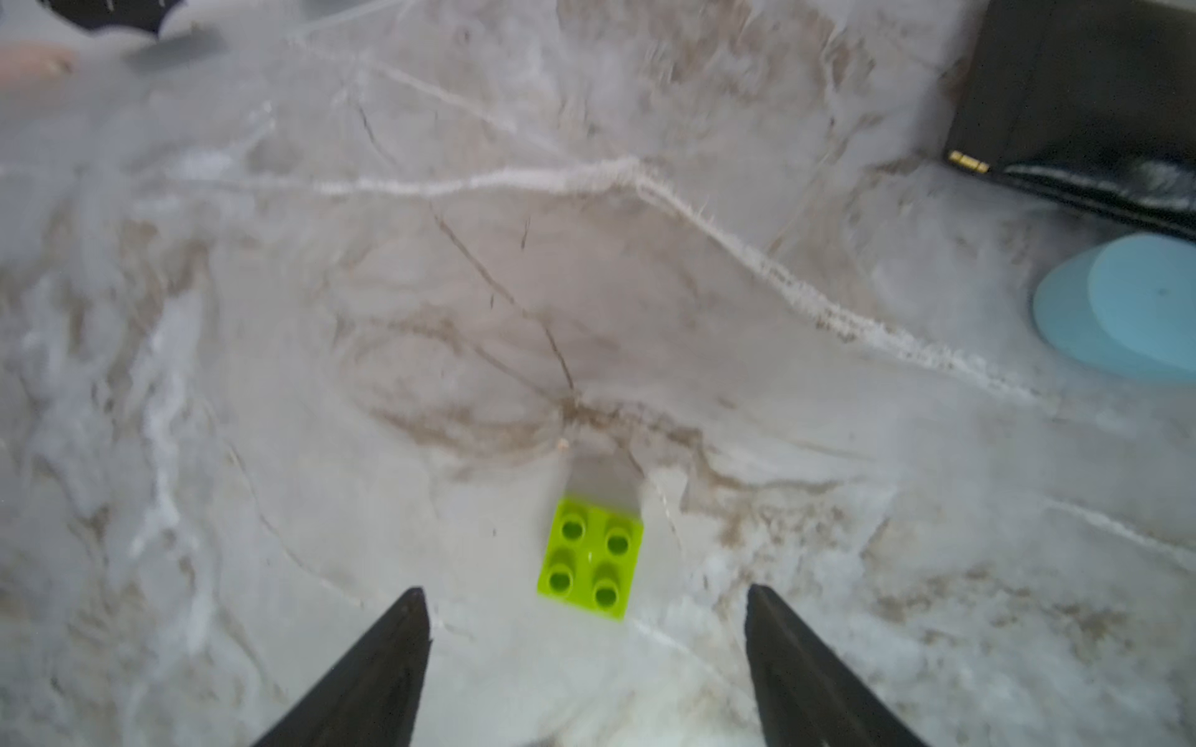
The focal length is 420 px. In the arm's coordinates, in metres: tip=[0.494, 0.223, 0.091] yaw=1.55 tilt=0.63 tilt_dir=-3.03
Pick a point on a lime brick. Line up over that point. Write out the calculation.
Lime brick: pixel (590, 558)
Where the gripper would land: (606, 554)
Gap right in the image ≈ -0.005 m
Gap up in the image ≈ -0.002 m
Image right, in the arm's axes = (cos(yaw), sin(yaw)) = (cos(1.55), sin(1.55)) = (0.021, 1.000)
Image up, in the arm's axes = (-sin(yaw), cos(yaw)) = (-1.000, 0.021)
Move = gap right × image right + gap up × image up = -0.005 × (0.021, 1.000) + (-0.002) × (-1.000, 0.021) = (0.002, -0.005) m
Target = tip + move = (0.494, 0.223) + (0.002, -0.005) = (0.496, 0.218) m
Length of the move = √(0.002² + (-0.005)²) = 0.005 m
Already lined up (within 0.02 m)? 0.005 < 0.02, so yes
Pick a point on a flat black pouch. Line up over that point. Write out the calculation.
Flat black pouch: pixel (1087, 97)
Where the gripper would land: (606, 554)
Gap right in the image ≈ 0.177 m
Gap up in the image ≈ 0.152 m
Image right, in the arm's axes = (cos(yaw), sin(yaw)) = (cos(1.55), sin(1.55)) = (0.021, 1.000)
Image up, in the arm's axes = (-sin(yaw), cos(yaw)) = (-1.000, 0.021)
Move = gap right × image right + gap up × image up = 0.177 × (0.021, 1.000) + 0.152 × (-1.000, 0.021) = (-0.148, 0.180) m
Target = tip + move = (0.494, 0.223) + (-0.148, 0.180) = (0.346, 0.403) m
Length of the move = √((-0.148)² + 0.180²) = 0.233 m
Already lined up (within 0.02 m)? 0.233 ≥ 0.02, so no
